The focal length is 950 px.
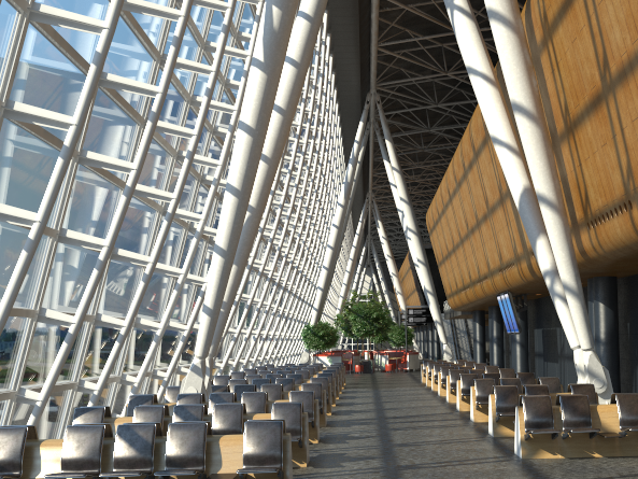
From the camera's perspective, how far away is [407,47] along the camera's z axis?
50.2 metres

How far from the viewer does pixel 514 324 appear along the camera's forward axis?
93.7 feet

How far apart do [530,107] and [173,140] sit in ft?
22.5

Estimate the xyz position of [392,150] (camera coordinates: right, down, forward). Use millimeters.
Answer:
(3809, -4610, 49263)

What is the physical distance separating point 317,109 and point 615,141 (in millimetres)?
22162

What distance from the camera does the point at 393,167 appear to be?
1946 inches

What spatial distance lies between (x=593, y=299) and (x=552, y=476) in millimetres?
10767

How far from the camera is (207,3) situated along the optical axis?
16431 millimetres

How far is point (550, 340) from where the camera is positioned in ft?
98.1

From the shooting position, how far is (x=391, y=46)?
163 feet

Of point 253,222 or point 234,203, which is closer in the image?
point 234,203

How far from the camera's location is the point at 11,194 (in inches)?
461

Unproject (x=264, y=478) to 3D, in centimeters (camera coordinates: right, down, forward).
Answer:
(-58, 254, 1005)

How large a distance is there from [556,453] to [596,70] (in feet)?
18.7

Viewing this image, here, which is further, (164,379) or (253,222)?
(164,379)

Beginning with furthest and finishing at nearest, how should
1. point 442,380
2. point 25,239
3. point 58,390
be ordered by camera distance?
point 442,380
point 58,390
point 25,239

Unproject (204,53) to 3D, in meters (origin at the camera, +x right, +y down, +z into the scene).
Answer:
(-2.26, -3.72, 19.58)

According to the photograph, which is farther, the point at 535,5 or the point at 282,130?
the point at 282,130

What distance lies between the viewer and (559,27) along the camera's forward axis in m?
15.4

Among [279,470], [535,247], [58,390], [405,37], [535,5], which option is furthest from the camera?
[405,37]

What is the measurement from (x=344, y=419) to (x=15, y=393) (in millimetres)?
9008

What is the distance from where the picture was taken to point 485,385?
1912 centimetres

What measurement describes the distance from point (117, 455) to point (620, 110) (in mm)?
8319
